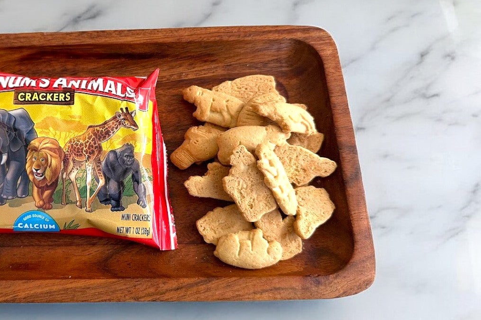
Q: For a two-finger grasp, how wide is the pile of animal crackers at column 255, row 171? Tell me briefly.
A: That'd be about 0.083 metres.
